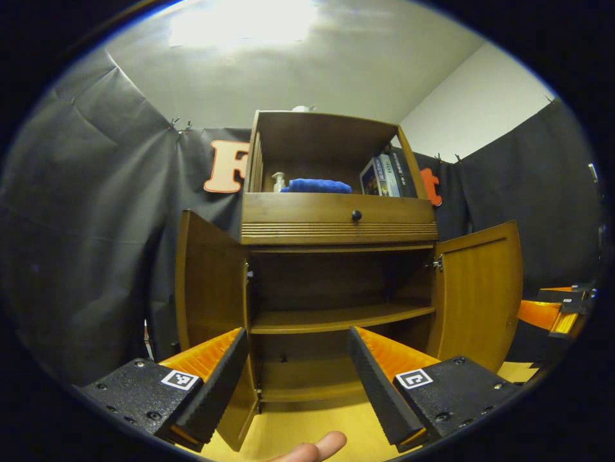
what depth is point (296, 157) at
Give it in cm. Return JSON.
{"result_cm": 88.8}
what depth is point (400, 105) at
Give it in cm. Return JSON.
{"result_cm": 173.0}
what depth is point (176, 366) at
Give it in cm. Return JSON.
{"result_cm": 6.8}
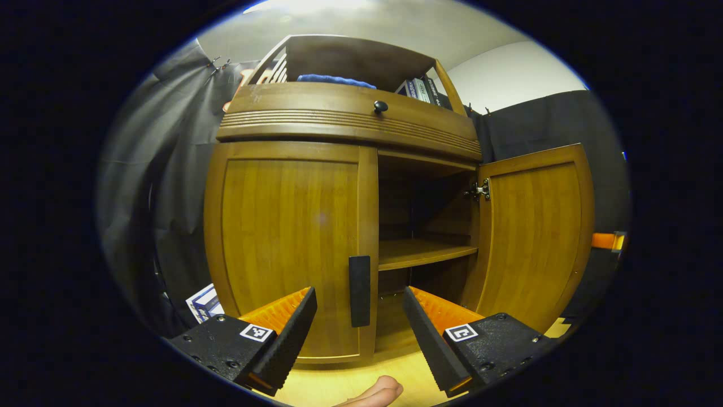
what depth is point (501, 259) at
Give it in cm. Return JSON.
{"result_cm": 27.3}
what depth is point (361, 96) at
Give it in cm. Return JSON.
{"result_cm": 28.0}
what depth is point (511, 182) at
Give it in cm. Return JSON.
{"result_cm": 26.1}
